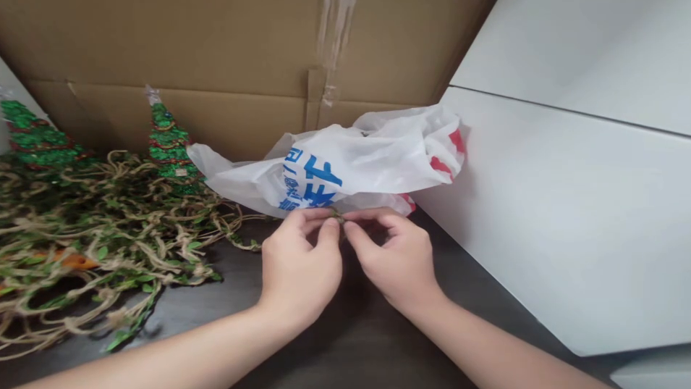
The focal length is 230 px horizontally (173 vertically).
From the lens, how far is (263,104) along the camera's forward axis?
13.47 inches

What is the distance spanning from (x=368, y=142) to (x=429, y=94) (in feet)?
0.77

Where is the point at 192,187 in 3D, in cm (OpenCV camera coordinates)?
(-24.4, -1.3, 33.4)

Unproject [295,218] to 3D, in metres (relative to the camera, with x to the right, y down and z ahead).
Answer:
(-0.052, 0.033, 0.229)

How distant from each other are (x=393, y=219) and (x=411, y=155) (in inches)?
3.35

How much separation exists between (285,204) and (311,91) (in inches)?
9.00

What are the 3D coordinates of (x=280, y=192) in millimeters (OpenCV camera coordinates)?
(-75, -2, 255)

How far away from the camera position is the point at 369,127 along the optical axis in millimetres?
328

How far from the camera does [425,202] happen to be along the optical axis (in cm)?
40.6

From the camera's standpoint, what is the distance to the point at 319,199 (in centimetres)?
25.6

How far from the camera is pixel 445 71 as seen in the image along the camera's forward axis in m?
0.35

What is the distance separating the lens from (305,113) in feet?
1.18

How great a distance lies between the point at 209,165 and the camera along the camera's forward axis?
10.82 inches

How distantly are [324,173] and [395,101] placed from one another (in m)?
0.25

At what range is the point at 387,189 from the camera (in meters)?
0.23

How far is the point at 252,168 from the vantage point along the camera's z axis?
22.6 cm
